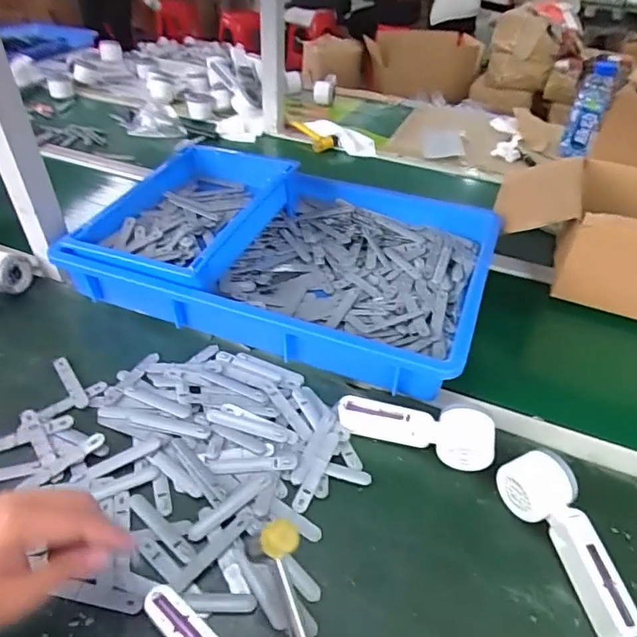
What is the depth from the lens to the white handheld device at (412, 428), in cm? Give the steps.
Edges: (339, 422), (495, 439)
True size parallel to the image plane ≈ 17.9 cm
Size in pixels = sqrt((495 - 339)^2 + (439 - 422)^2) = 157 px
Focal length ≈ 500 px
Distance from the camera = focal length * true size / size in pixels = 500 * 17.9 / 157 = 57.0 cm
